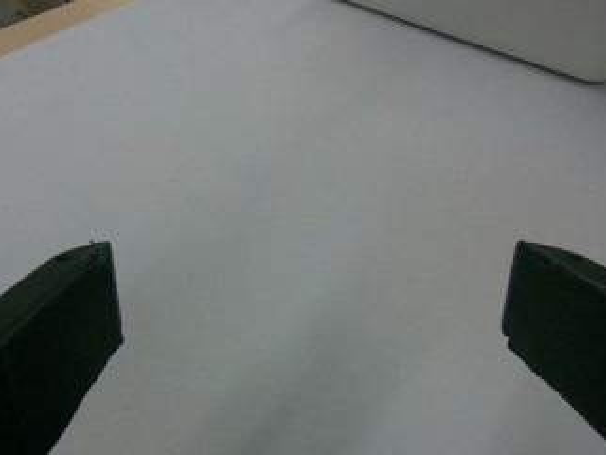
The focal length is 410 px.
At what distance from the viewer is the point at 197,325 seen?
0.184 meters

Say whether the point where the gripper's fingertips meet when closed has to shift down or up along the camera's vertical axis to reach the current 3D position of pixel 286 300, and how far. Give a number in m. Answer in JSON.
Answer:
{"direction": "down", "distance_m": 0.027}

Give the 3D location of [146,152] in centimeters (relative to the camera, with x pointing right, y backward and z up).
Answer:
(-9.9, -25.4, 4.7)

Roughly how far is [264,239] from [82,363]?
143 mm

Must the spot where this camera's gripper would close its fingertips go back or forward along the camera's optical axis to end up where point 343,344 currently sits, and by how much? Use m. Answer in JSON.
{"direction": "forward", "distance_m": 0.068}

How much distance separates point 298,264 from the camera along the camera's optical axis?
8.12 inches

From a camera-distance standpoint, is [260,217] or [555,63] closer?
[260,217]

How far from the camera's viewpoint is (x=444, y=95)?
0.300 metres

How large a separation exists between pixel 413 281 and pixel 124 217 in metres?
0.156

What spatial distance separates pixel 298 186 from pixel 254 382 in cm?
11.4

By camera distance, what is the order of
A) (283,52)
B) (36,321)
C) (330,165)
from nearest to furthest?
1. (36,321)
2. (330,165)
3. (283,52)

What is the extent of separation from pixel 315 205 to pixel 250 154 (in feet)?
0.187

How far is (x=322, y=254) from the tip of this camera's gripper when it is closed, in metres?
0.097

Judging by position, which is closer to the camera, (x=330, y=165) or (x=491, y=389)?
(x=491, y=389)

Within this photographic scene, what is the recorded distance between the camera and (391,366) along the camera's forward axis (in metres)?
0.176

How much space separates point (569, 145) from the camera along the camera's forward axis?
0.880 feet

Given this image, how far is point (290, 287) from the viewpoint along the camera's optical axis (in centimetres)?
19.8

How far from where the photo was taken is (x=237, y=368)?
172 mm

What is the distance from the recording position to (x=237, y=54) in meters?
0.329

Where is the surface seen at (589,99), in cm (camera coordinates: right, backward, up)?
(20.0, -29.8, 9.0)

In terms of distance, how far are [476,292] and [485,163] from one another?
0.094 meters

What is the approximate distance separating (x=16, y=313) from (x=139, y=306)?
0.433 ft

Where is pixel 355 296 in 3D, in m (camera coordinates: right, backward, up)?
(0.024, -0.196, -0.033)

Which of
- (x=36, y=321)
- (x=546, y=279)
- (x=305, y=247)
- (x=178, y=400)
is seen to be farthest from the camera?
(x=305, y=247)

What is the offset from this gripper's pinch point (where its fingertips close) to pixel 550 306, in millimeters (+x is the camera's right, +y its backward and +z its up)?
(47, 29, -8)

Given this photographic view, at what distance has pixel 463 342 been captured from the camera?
185 mm

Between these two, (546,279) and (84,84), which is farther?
(84,84)
